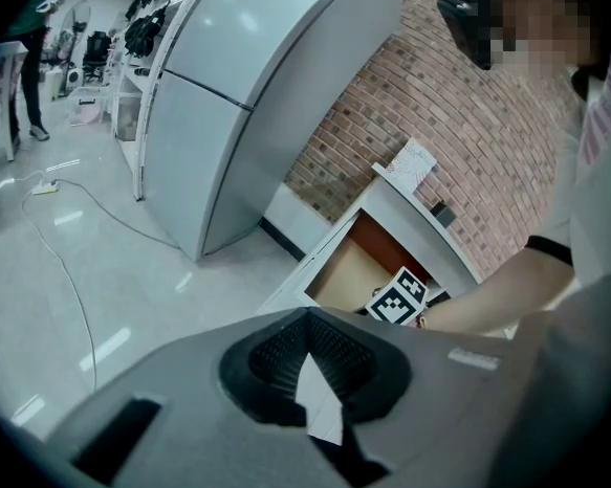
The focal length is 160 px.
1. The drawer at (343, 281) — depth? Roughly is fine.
It's 42 centimetres away.
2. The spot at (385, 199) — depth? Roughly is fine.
It's 32 centimetres away.
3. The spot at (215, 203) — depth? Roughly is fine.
It's 49 centimetres away.
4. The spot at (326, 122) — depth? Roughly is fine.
It's 73 centimetres away.
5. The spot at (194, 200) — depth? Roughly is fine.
It's 46 centimetres away.
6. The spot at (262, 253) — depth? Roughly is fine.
It's 97 centimetres away.
